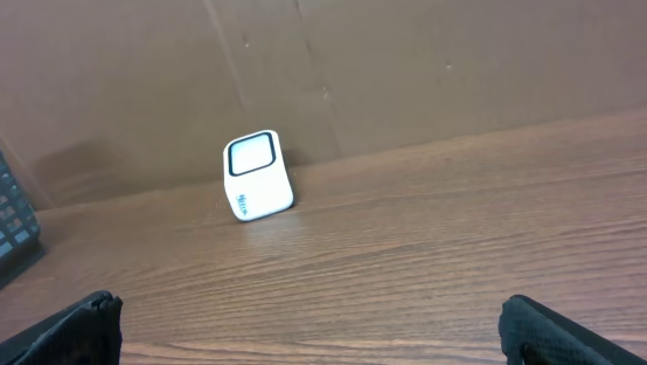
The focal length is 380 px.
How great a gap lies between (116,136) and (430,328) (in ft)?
2.313

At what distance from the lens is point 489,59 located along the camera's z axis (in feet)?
1.742

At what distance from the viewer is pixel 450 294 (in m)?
0.329

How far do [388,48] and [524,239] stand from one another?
1.086ft

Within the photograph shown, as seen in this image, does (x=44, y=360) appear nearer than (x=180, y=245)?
Yes

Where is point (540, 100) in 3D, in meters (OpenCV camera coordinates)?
(0.312, -0.119, 0.542)

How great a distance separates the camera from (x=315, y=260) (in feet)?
1.397

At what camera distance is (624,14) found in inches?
18.52

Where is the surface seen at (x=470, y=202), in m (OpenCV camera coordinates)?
(0.169, 0.023, 0.437)

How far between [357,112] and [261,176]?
19.7 centimetres

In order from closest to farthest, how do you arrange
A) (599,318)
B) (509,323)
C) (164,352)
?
(509,323) → (599,318) → (164,352)

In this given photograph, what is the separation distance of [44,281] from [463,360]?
0.596 metres

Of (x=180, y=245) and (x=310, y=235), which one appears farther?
(x=180, y=245)

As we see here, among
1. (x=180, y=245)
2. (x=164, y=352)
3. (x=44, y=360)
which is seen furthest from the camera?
(x=180, y=245)

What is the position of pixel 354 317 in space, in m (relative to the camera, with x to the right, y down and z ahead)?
(0.027, 0.119, 0.337)

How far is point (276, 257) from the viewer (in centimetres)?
44.9

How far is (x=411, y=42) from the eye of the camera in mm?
543

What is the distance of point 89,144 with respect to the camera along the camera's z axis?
780 mm

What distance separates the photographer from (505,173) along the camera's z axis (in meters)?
0.468

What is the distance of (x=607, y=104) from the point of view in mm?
525

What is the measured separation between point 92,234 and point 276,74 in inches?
17.16

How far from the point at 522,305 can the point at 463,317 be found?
242mm

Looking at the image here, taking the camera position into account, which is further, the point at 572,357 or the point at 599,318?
the point at 599,318
